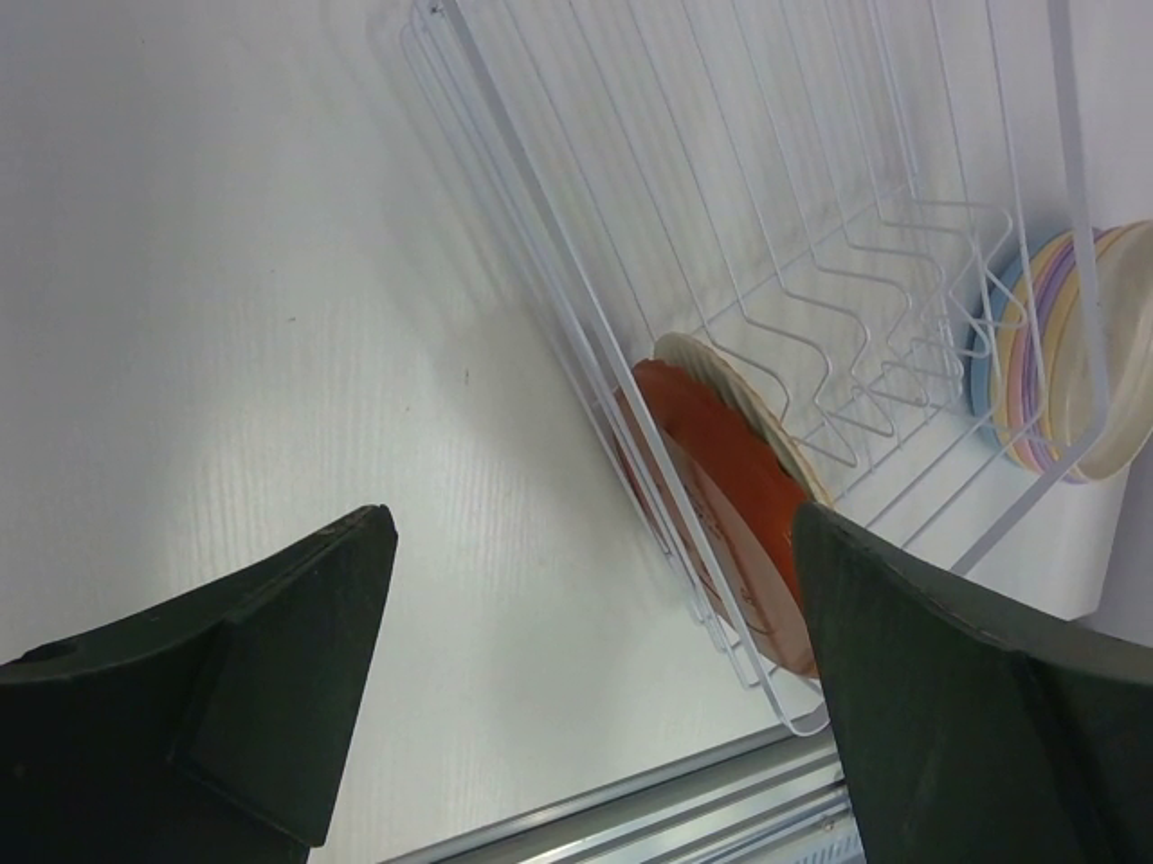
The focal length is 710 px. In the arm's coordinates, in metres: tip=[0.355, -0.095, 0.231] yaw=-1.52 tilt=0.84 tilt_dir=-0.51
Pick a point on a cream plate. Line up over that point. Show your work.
Cream plate: at (721, 366)
Spot straight below the gripper: (364, 403)
Offset right in the picture ≈ 0.117 m
Offset up in the picture ≈ 0.020 m
Picture right, in the arm's axes = (cos(yaw), sin(yaw)) = (cos(-1.52), sin(-1.52)) = (0.051, -0.999)
Picture up, in the arm's axes = (-sin(yaw), cos(yaw)) = (0.999, 0.051)
Move = offset right * picture right + offset up * picture up = 0.117 * (0.051, -0.999) + 0.020 * (0.999, 0.051) = (0.026, -0.116) m
New position = tip + move = (0.355, -0.095) + (0.026, -0.116) = (0.381, -0.211) m
Length of the move = sqrt(0.026^2 + (-0.116)^2) = 0.119 m
Lined up to begin with (within 0.02 m)? 0.119 >= 0.02, so no
